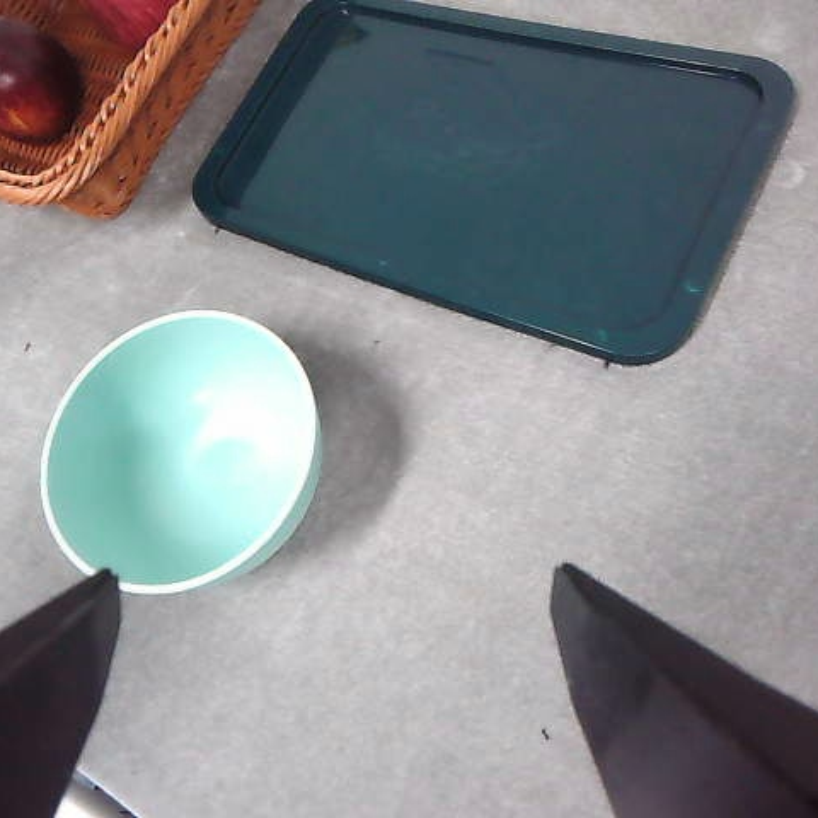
Q: Given the wrist camera frame, should the end effector be moved up or down to point directly at the dark tray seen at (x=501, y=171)?
A: up
Q: The dark tray, left or right of the fingertips, and how much? Use centimetres. Leave out the unit. Positive means right.
A: 8.1
Q: For the next grasp on the green bowl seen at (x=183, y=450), shift left or shift right?
A: left
